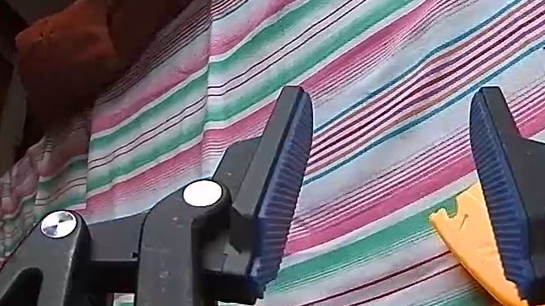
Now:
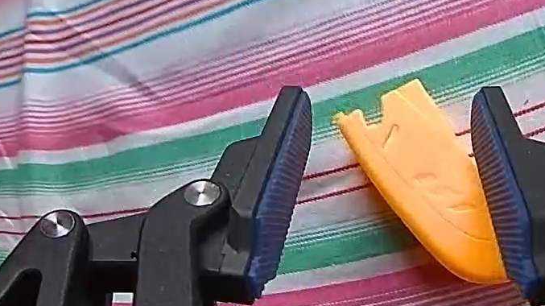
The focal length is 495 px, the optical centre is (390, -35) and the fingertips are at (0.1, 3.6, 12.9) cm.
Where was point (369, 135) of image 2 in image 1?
[449, 225]
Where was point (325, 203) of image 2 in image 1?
[430, 282]
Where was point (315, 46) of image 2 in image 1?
[417, 172]
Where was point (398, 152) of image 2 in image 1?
[468, 232]
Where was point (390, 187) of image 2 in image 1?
[467, 260]
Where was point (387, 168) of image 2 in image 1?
[463, 246]
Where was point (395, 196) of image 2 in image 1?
[472, 266]
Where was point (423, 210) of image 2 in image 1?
[486, 270]
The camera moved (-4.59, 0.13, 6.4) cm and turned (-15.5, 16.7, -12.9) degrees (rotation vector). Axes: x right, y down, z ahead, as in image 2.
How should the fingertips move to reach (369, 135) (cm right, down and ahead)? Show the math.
In image 1: (449, 225)
Lens distortion: large, but it has little effect on this depth
Corrected for the turn = (449, 225) rotated by (15.5, -16.7, 12.9) degrees = (264, 66)
Disparity in x = 264 - 369 = -105 px
Pixels from centre = 264 - 390 = -126 px
Depth = (focal length * move right - pixels from centre * move ahead) / disparity = (495 * (-4.59) - (-126) * 6.4) / (-105) = (-2272.05 - (-806.4)) / (-105) = -1465.65 / (-105) = 14.0 cm
Right of the camera: about -0.6 cm
Down from the camera: about 5.0 cm
From the fingertips = (right, down, depth) - fingertips = (-0.6, 5.0, 14.0) - (0.1, 3.6, 12.9) = (-0.7, 1.4, 1.1) cm
Would closing now pinch that exact spot? maybe
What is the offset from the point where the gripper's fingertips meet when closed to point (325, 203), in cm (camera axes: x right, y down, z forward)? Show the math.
In image 1: (430, 282)
Lens distortion: too large to triangulate
Depth: about 15.8 cm
Right of the camera: about -2.3 cm
Down from the camera: about 8.3 cm
From the fingertips = (right, down, depth) - fingertips = (-2.3, 8.3, 15.8) - (0.1, 3.6, 12.9) = (-2.4, 4.7, 2.9) cm
Would closing now pinch that exact spot? no
